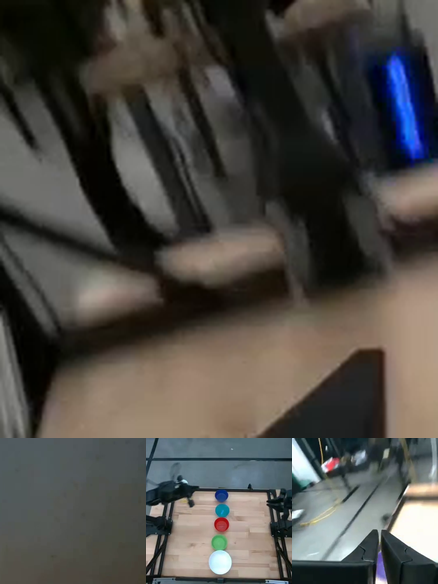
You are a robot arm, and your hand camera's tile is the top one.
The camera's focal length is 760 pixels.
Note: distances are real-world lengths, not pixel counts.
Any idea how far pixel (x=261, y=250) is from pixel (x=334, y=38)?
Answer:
Approximately 1.20 m.
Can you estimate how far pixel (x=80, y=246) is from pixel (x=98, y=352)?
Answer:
Approximately 0.14 m.
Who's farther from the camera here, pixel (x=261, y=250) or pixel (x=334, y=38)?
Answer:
Pixel (x=334, y=38).
